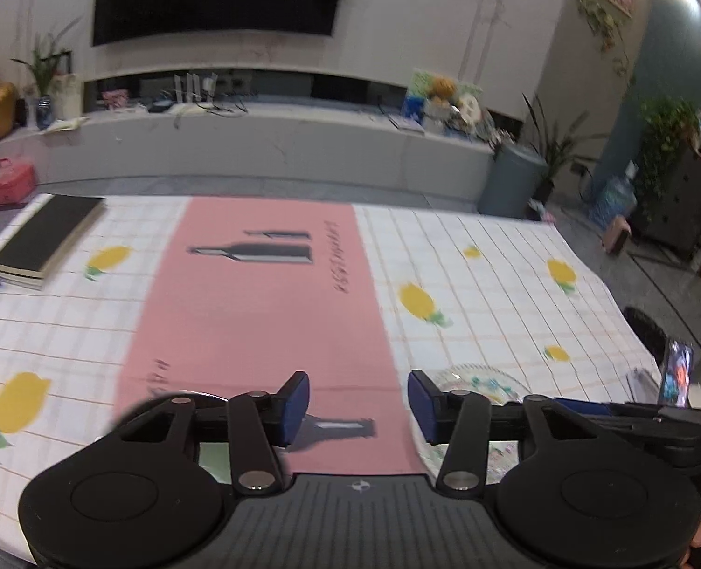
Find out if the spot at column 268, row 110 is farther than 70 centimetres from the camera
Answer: Yes
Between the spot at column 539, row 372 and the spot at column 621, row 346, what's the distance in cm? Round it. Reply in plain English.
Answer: In the real scene, the spot at column 539, row 372 and the spot at column 621, row 346 are separated by 25 centimetres, point to point.
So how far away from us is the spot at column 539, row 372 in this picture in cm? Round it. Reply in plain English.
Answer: In this image, the depth of the spot at column 539, row 372 is roughly 40 centimetres.
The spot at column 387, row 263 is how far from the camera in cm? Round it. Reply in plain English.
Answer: The distance from the camera to the spot at column 387, row 263 is 52 centimetres.
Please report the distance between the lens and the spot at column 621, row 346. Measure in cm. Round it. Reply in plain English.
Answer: The image puts the spot at column 621, row 346 at a depth of 47 centimetres.
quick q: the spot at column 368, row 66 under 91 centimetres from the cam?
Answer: No
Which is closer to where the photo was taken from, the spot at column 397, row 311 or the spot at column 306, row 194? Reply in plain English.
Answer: Checking the spot at column 397, row 311 against the spot at column 306, row 194, the one with less depth is the spot at column 397, row 311.
